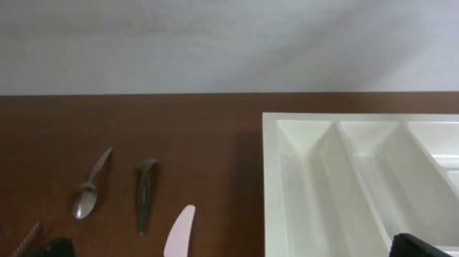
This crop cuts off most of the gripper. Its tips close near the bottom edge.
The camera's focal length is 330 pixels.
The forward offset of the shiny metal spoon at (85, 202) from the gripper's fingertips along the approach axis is two hundred fifteen millimetres.
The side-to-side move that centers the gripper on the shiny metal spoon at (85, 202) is one hundred sixty millimetres to the left.
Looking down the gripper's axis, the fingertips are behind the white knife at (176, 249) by one hundred fifty-seven millimetres.
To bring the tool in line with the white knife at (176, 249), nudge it left.
